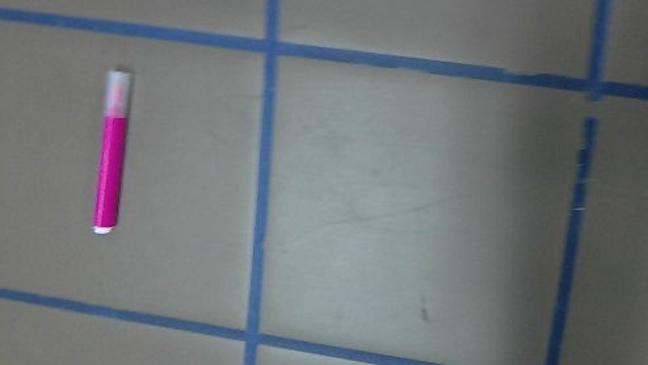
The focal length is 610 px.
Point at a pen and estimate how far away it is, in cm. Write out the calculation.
Location: (118, 84)
Edge pixels: (104, 232), (119, 71)
Size in the image = √((119 - 104)² + (232 - 71)²) = 162 px
Physical size ≈ 13.1 cm
Distance from the camera = focal length · physical size / size in the image = 610 · 13.1 / 162 = 49.3 cm
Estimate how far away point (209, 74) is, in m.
0.473
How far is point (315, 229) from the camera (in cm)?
48.6
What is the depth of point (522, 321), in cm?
47.9
